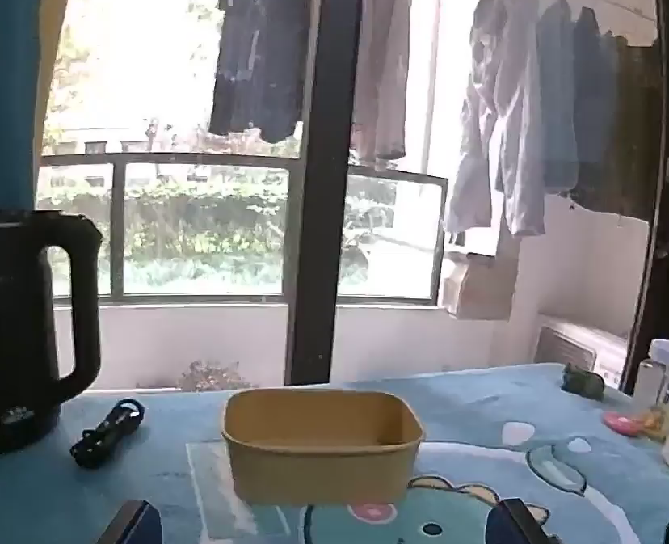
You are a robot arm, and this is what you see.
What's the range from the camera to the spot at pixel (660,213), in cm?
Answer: I'd estimate 93.8 centimetres.
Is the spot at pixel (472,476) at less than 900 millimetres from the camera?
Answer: yes
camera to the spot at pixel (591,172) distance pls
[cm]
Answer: Close to 136.5 centimetres.
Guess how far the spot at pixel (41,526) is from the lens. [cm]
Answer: 30.1 centimetres from the camera.
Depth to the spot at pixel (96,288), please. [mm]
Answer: About 425 millimetres.
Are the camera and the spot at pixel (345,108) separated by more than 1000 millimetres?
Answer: no
